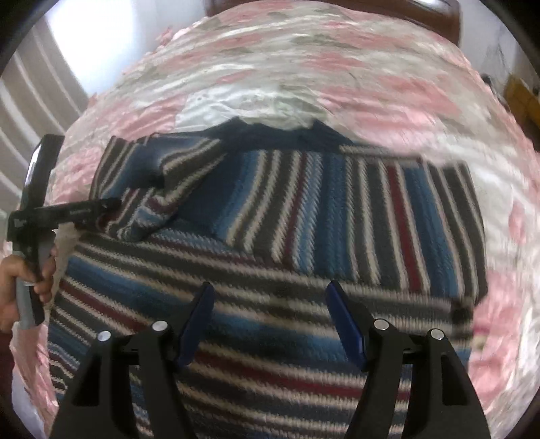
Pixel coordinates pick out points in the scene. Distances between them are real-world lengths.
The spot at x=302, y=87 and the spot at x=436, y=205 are 0.27 m apart.
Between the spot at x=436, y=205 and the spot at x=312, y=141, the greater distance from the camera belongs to the spot at x=312, y=141.
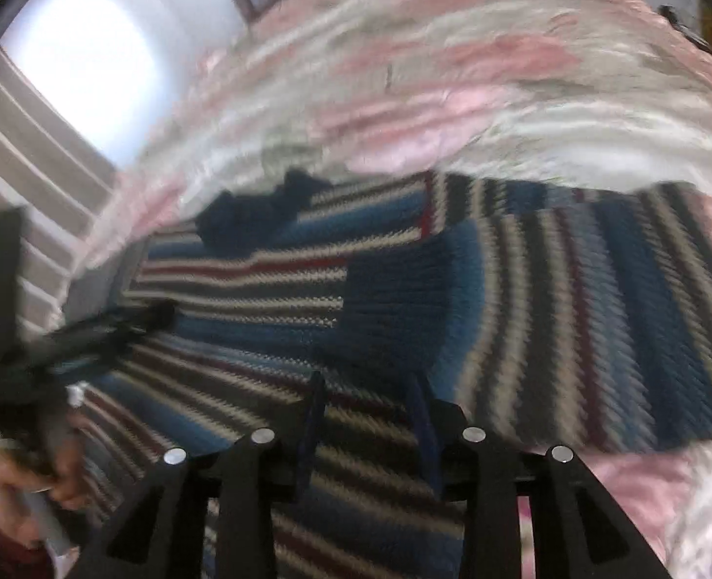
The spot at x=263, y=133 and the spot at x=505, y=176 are 0.31 m apart.
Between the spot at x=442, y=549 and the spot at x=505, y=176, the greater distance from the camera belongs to the spot at x=505, y=176.
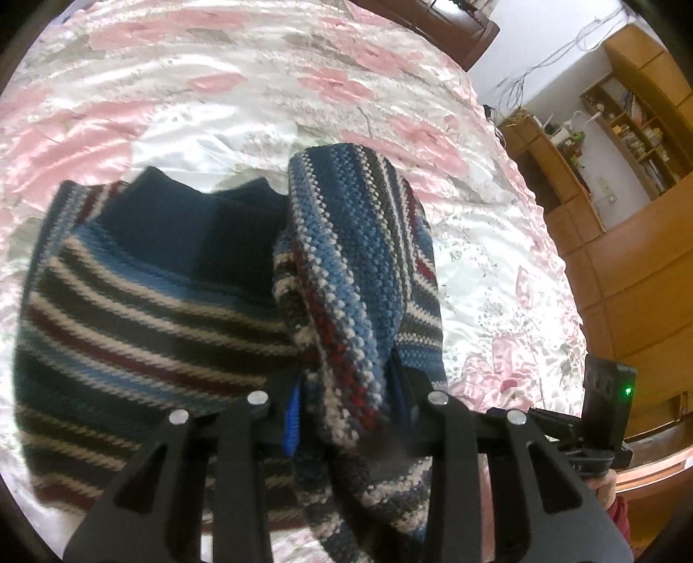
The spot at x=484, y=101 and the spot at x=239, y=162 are 2.06 m apart.
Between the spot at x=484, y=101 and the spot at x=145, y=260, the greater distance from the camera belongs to the spot at x=484, y=101.
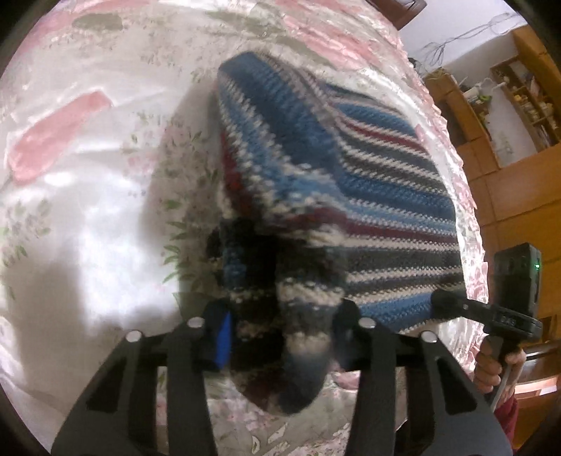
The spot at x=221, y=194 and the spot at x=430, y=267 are 0.18 m apart.
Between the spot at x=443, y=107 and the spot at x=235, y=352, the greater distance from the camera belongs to the spot at x=443, y=107.
